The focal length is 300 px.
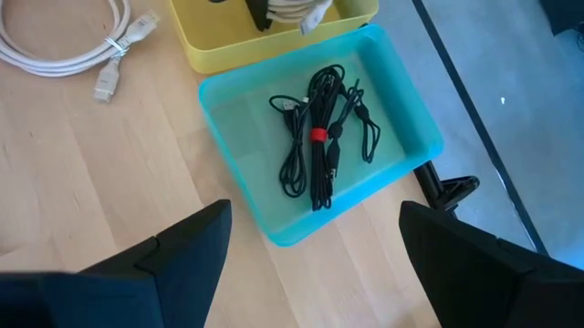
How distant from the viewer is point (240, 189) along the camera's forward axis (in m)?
0.347

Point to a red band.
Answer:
[318, 137]

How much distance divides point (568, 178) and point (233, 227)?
2275 mm

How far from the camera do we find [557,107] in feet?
6.125

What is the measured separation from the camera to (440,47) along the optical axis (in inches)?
65.38

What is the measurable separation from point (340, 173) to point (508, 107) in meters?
1.857

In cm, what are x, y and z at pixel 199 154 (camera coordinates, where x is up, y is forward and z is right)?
(1.0, 34.0, -10.6)

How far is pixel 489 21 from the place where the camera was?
183.3cm

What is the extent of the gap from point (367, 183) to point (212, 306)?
23.5 centimetres

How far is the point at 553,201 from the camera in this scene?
1.707 metres

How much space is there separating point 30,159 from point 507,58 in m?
2.302

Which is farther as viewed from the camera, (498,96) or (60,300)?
(498,96)

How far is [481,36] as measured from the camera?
5.853ft

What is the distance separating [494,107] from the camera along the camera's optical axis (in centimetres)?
170.3

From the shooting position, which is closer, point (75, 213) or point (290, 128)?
point (75, 213)

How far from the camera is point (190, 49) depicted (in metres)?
0.306

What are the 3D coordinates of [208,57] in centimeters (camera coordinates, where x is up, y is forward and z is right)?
(11.4, 32.0, -9.0)

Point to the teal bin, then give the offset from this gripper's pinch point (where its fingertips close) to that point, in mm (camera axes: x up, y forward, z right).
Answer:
(401, 118), offset (79, 294, 139)
